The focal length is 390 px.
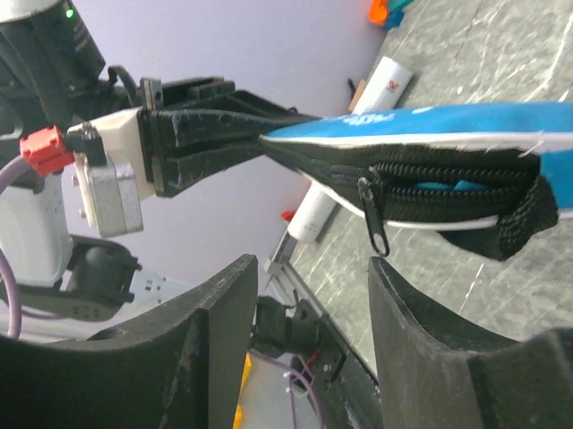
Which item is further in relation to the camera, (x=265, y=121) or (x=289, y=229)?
(x=289, y=229)

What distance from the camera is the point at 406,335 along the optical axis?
7.3 cm

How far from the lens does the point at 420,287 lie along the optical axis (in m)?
0.518

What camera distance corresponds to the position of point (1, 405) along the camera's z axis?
4.0 cm

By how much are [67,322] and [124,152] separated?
25.75 inches

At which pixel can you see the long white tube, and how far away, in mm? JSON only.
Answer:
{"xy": [313, 213], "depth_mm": 785}

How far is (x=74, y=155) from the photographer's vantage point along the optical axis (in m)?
0.218

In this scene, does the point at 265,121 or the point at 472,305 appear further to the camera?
the point at 472,305

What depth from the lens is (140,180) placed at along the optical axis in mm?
267

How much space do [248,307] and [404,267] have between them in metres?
0.472

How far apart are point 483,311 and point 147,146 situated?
1.253 ft

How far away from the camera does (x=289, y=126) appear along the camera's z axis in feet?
0.939

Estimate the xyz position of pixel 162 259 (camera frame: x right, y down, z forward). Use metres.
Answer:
(-0.271, 0.100, 0.888)

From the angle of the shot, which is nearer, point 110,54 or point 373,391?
point 373,391

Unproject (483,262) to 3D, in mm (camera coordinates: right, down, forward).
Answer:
(233, 57, 438)

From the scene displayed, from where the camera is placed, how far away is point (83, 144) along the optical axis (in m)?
0.212

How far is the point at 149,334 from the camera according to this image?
74mm

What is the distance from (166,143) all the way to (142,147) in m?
0.018
